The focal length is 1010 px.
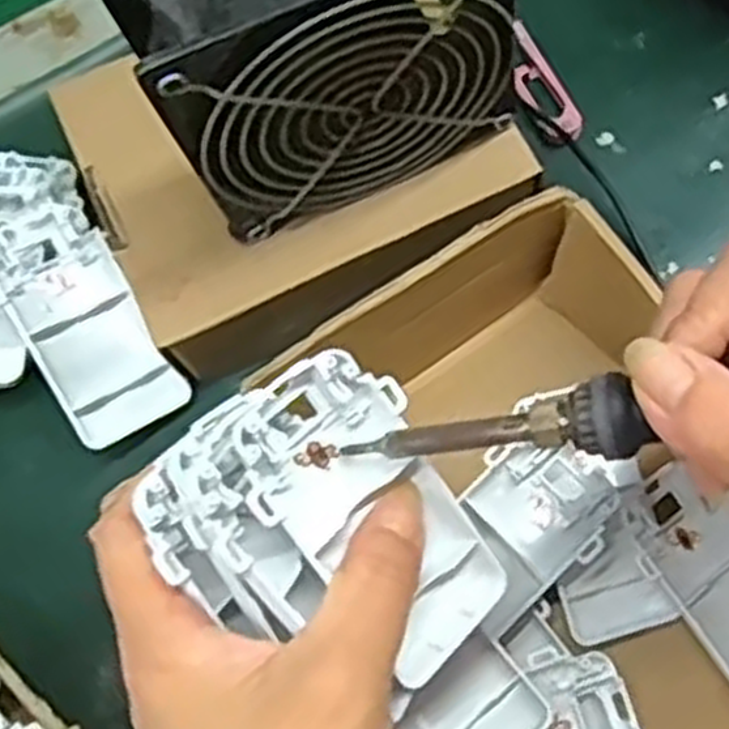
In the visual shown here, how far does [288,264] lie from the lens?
400 millimetres

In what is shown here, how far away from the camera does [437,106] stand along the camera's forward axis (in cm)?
36.2

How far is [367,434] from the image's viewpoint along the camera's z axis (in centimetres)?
30.3

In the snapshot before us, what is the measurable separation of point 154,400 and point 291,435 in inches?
5.60

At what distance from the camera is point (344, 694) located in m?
0.26

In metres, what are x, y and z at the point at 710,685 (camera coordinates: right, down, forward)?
(0.132, 0.121, 0.382)

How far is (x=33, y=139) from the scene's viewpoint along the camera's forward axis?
0.47 metres

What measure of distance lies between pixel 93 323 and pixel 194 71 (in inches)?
6.16

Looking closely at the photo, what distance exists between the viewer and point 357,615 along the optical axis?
27.5cm

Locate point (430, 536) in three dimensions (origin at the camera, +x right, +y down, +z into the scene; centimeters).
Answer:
(2.1, 5.1, 31.4)

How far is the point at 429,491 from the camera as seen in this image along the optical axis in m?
0.31

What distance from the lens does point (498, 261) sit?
38.5 cm

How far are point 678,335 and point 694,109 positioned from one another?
244mm

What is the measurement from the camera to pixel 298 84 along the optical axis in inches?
12.66

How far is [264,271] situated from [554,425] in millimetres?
165

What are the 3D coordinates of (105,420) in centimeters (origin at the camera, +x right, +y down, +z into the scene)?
(-9.9, 2.0, 42.0)

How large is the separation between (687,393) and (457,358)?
0.647 feet
